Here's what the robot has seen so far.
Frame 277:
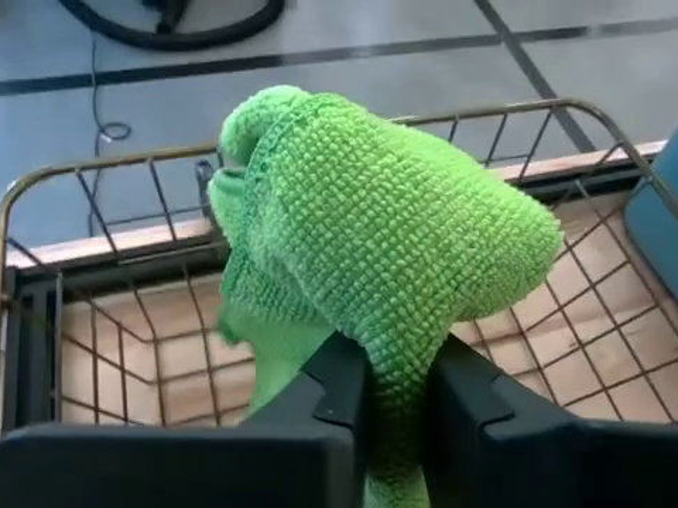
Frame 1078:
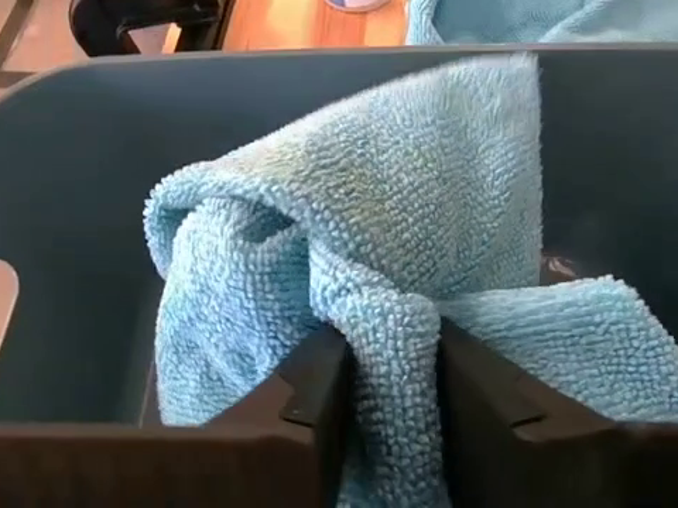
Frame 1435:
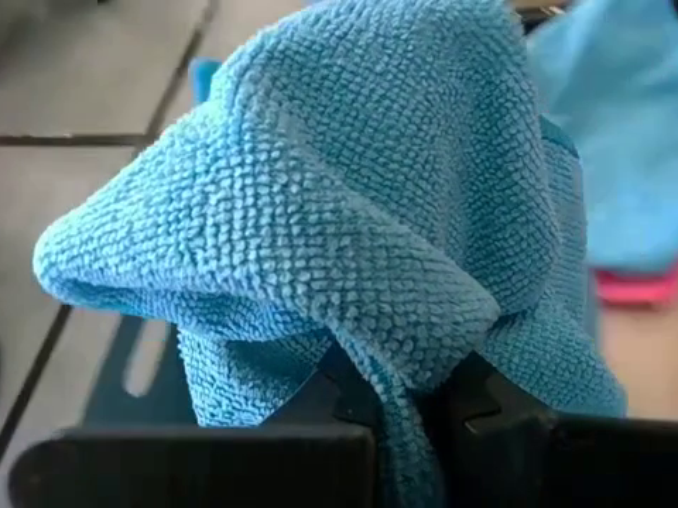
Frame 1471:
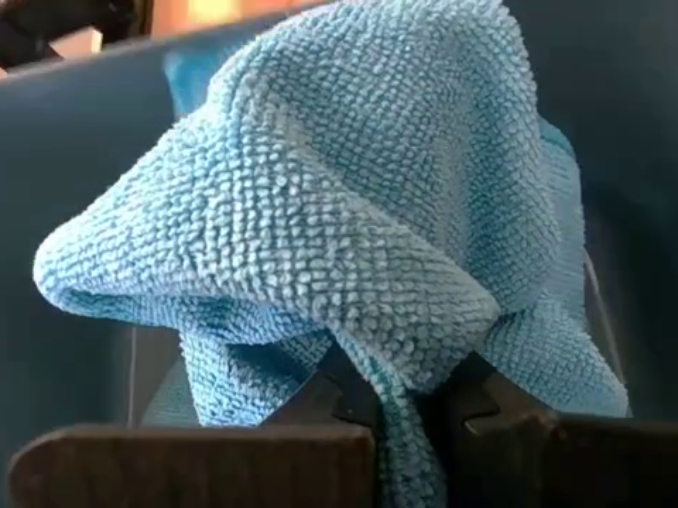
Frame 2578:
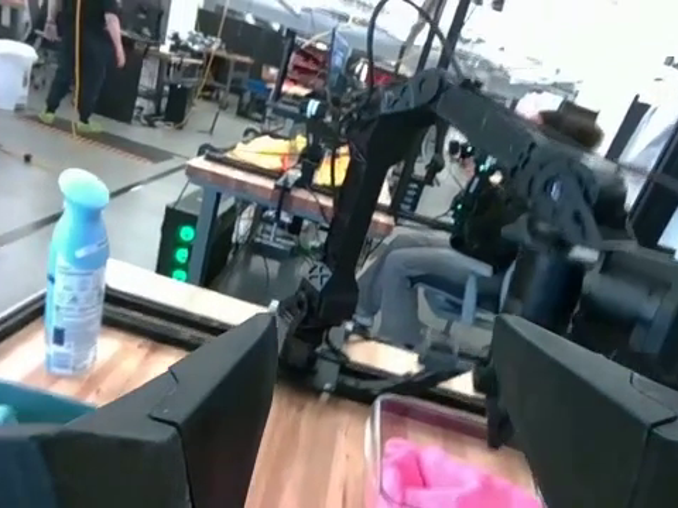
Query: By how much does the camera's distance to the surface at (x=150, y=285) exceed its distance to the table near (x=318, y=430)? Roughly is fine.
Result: Approximately 0.2 metres.
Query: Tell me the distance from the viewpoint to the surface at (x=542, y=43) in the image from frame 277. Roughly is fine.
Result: Roughly 2.0 metres.
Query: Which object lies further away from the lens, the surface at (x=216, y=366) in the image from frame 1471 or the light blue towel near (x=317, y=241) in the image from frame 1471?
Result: That's the surface at (x=216, y=366) in the image from frame 1471.
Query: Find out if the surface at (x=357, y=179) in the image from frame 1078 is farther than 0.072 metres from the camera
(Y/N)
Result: Y
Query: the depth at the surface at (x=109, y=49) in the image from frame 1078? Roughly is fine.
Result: The camera is 0.3 metres from the surface at (x=109, y=49) in the image from frame 1078.
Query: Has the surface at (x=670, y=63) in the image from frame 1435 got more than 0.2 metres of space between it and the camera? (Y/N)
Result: Y
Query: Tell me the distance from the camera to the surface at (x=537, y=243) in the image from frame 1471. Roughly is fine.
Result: It's about 0.1 metres away.
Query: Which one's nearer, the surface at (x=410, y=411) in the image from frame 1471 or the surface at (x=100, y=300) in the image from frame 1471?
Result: It's the surface at (x=410, y=411) in the image from frame 1471.
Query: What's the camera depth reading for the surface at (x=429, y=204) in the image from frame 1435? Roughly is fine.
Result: Roughly 0.1 metres.
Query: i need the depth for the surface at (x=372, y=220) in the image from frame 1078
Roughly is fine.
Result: It's roughly 0.1 metres from the lens.
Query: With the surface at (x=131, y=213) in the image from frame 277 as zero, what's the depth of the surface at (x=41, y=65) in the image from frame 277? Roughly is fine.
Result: By about 0.3 metres.
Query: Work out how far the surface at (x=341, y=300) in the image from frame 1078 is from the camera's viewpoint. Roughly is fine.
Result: Its depth is about 0.1 metres.
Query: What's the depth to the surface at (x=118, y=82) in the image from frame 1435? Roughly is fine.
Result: Depth: 2.3 metres.
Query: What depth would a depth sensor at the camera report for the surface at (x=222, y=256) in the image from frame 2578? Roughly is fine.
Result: Its depth is about 2.3 metres.
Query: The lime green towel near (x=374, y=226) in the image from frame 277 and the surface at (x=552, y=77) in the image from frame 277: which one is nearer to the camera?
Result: The lime green towel near (x=374, y=226) in the image from frame 277 is in front.
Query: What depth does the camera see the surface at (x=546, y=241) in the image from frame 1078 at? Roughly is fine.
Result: About 0.2 metres from the camera.
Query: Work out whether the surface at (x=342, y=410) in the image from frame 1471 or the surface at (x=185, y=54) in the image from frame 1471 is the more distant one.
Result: The surface at (x=185, y=54) in the image from frame 1471 is farther.
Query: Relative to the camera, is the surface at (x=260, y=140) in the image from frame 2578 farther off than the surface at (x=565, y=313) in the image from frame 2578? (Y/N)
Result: Y
